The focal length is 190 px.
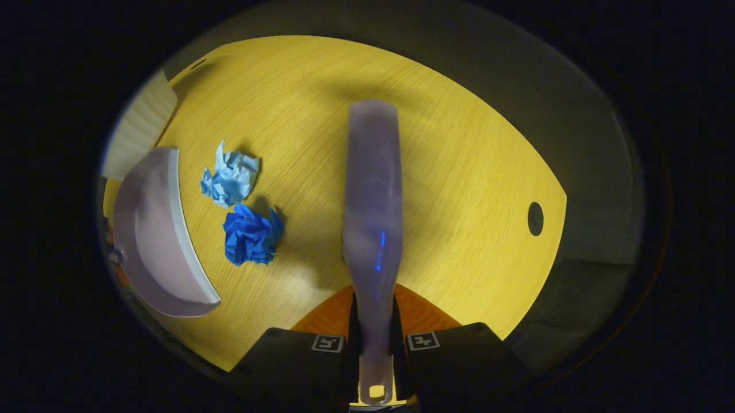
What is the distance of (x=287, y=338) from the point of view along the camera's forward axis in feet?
0.19

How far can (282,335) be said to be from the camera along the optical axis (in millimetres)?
60

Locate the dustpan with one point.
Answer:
[152, 235]

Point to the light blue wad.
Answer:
[231,175]

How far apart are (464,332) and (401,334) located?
31 millimetres

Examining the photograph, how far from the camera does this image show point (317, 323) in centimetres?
7.9

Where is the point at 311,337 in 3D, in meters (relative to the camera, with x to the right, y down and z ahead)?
(-0.026, 0.066, 0.062)

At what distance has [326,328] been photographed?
0.247 feet

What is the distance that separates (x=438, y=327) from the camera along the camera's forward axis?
0.241 feet

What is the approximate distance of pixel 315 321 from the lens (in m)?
0.08

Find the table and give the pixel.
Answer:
[459, 172]

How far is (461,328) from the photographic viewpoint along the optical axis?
0.06 metres

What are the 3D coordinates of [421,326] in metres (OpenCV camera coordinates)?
(0.028, 0.069, 0.077)

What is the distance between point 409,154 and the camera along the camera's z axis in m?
0.17

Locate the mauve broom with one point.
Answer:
(372,201)
